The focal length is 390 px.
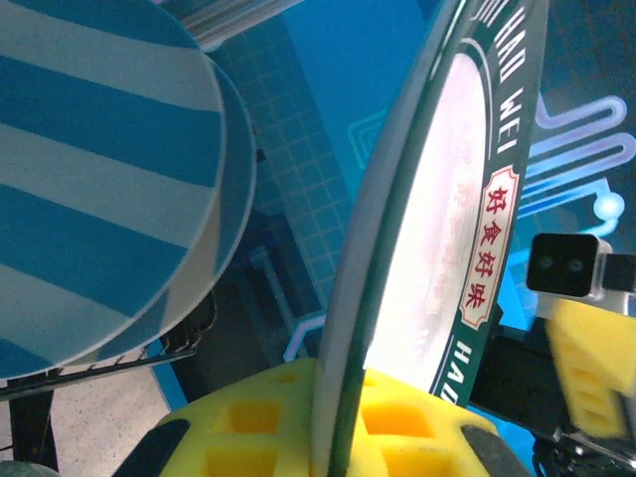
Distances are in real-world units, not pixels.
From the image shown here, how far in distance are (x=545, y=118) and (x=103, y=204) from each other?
1.909 feet

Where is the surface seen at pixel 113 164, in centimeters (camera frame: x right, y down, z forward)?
(-9.6, -3.5, 18.1)

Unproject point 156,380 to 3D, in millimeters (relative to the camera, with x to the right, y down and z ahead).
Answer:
(-274, 241, 652)

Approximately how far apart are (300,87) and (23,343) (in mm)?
526

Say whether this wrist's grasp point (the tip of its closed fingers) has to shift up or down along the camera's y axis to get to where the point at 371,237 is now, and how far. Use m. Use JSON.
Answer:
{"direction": "up", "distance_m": 0.034}

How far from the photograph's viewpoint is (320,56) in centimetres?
58.7

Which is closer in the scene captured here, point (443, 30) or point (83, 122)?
point (443, 30)

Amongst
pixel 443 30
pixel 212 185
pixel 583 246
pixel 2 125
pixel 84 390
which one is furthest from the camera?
pixel 84 390

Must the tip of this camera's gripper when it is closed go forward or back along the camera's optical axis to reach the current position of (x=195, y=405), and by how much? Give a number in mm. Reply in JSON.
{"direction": "back", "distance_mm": 26}

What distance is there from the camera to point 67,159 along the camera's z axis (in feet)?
0.60

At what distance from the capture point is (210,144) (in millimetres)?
175

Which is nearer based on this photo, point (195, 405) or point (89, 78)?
point (195, 405)

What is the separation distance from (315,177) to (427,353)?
0.46 m

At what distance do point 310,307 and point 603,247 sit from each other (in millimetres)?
465

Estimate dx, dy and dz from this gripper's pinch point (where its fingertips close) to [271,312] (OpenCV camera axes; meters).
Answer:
(-0.080, 0.093, 0.569)

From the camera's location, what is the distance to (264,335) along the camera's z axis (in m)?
0.67

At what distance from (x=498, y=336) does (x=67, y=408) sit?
1.660 feet

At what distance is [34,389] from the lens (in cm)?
20.0

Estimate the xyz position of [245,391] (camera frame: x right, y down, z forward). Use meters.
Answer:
(-0.014, 0.029, 0.073)

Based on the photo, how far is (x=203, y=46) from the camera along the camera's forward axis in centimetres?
60.0

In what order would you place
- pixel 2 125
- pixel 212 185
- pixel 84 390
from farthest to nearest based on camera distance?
pixel 84 390 > pixel 2 125 > pixel 212 185

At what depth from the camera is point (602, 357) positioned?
0.16m

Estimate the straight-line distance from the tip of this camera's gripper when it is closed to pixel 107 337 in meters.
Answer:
0.11

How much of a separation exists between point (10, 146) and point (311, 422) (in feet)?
0.69

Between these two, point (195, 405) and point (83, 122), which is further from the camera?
point (83, 122)

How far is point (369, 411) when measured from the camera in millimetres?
70

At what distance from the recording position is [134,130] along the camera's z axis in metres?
0.18
